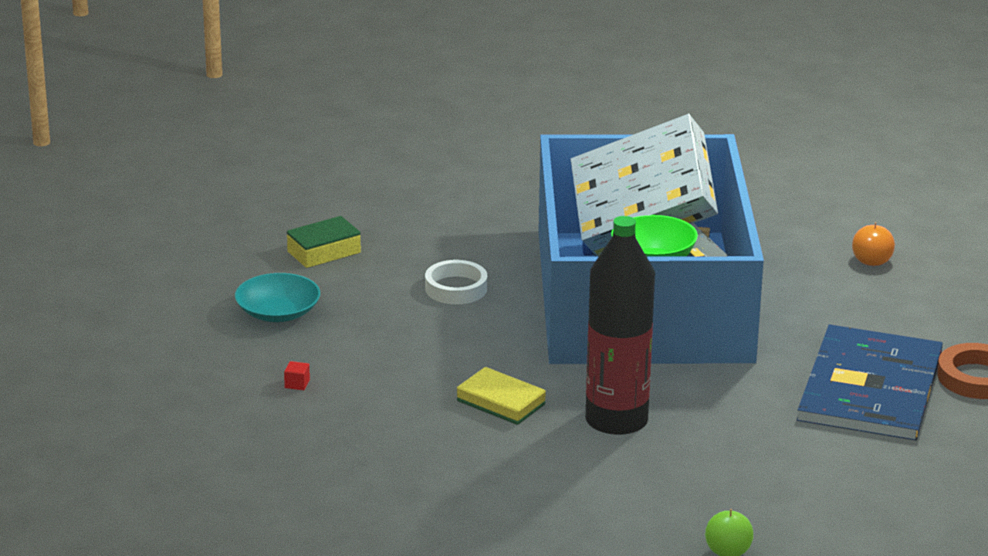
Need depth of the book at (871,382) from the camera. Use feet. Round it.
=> 12 ft.
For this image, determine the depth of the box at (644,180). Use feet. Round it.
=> 12 ft.
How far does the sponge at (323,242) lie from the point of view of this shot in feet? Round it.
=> 13 ft.
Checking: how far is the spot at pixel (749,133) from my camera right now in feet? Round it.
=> 14 ft.
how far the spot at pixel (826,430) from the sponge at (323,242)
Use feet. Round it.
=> 3 ft.
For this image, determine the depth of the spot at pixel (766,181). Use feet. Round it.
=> 14 ft.
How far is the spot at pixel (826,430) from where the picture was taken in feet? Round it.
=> 12 ft.
